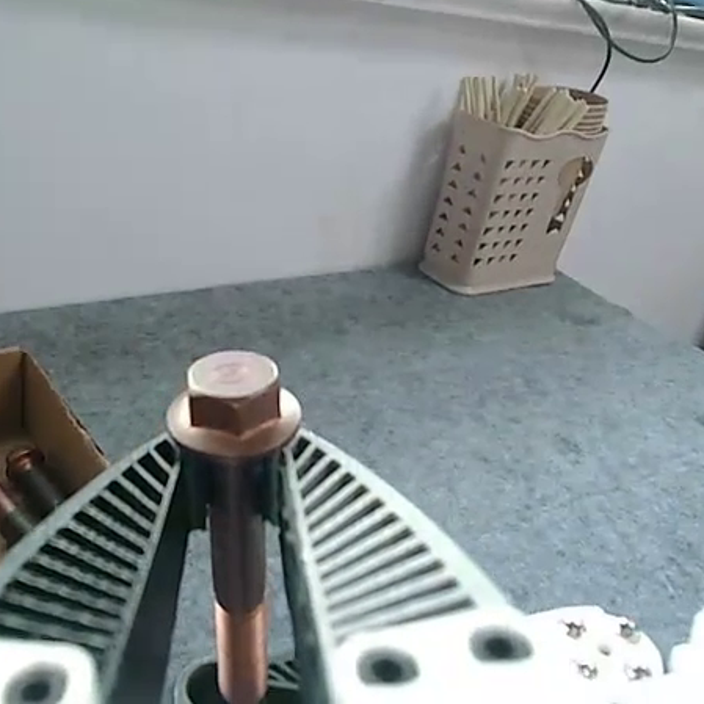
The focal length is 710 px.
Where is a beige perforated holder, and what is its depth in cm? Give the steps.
Pixel: (515, 185)
Edges: (492, 290), (528, 134)
Span in pixels = √((528 - 492)² + (290 - 134)²) = 160 px
True span ≈ 15.0 cm
Distance from the camera = focal length · true span / span in pixels = 710 · 15.0 / 160 = 66.6 cm
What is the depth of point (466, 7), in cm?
57.5
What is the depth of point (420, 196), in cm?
67.4
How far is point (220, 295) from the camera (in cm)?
59.0
